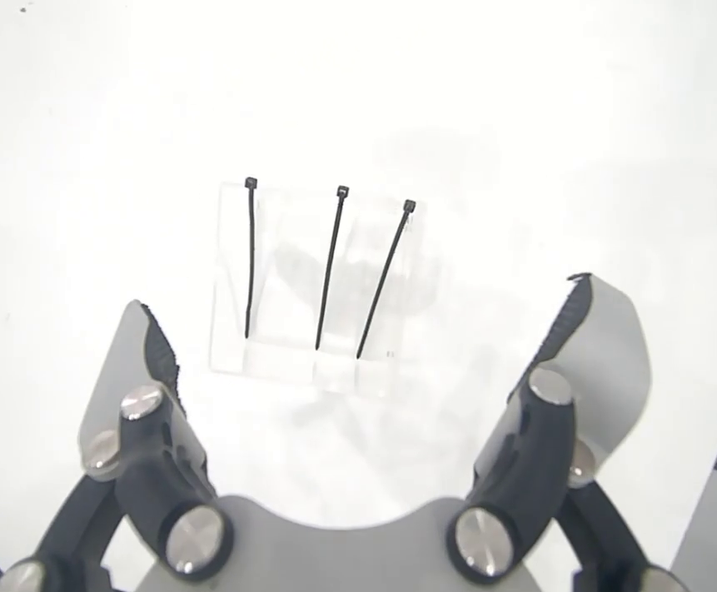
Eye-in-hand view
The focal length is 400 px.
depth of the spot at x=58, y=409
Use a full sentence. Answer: The z-distance from the camera to the spot at x=58, y=409 is 24.5 cm.
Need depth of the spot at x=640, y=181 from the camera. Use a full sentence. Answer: The distance from the camera to the spot at x=640, y=181 is 19.0 cm.
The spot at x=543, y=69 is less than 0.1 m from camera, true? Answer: No.
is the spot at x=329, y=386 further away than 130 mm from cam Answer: Yes.
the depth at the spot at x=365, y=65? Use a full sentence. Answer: Looking through the camera, the spot at x=365, y=65 is about 19.0 cm away.
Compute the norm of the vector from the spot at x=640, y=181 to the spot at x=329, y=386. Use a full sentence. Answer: The vector from the spot at x=640, y=181 to the spot at x=329, y=386 has a length of 19.8 cm.
